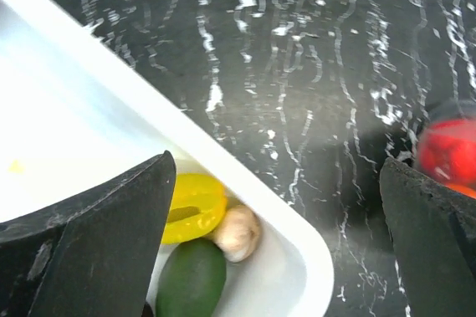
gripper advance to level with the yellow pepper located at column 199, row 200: 62 millimetres.
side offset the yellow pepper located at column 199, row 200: Left: 67 millimetres.
